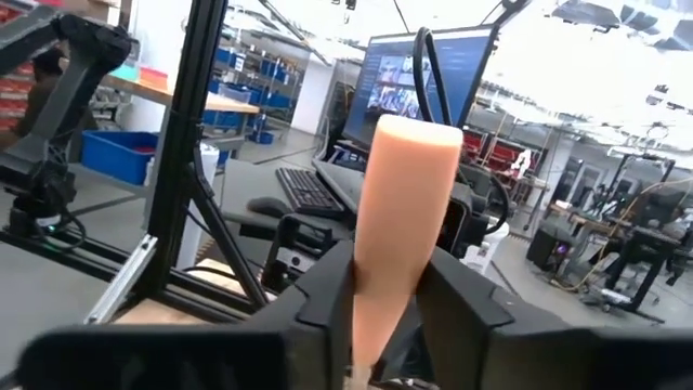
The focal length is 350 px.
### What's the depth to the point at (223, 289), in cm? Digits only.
62.4

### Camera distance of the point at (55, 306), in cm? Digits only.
50.9

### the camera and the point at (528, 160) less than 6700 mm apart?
yes

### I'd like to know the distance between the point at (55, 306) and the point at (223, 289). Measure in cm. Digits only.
23.6

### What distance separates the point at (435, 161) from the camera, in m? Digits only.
0.079

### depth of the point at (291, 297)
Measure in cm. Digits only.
7.0

